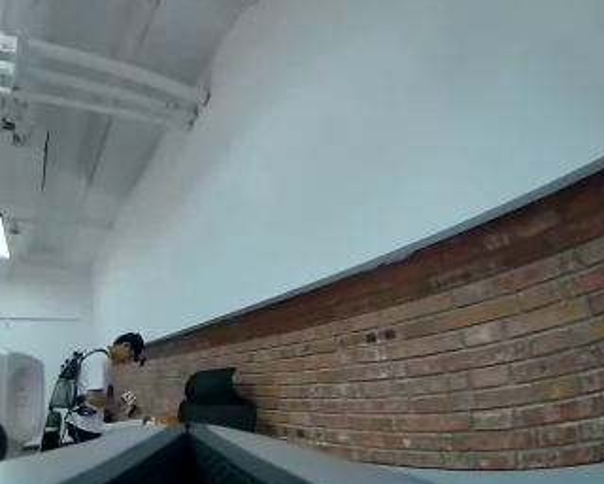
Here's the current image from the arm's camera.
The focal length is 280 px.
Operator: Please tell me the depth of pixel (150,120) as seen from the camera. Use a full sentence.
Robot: In camera coordinates, pixel (150,120) has a depth of 66.4 inches.
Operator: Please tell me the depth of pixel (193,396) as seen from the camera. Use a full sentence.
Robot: In camera coordinates, pixel (193,396) has a depth of 50.1 inches.
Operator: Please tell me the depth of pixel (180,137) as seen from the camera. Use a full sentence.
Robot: In camera coordinates, pixel (180,137) has a depth of 78.8 inches.
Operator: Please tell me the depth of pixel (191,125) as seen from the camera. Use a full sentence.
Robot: In camera coordinates, pixel (191,125) has a depth of 73.8 inches.
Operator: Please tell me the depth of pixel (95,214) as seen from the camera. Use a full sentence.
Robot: In camera coordinates, pixel (95,214) has a depth of 114.2 inches.
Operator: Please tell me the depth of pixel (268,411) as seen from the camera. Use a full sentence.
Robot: In camera coordinates, pixel (268,411) has a depth of 48.1 inches.
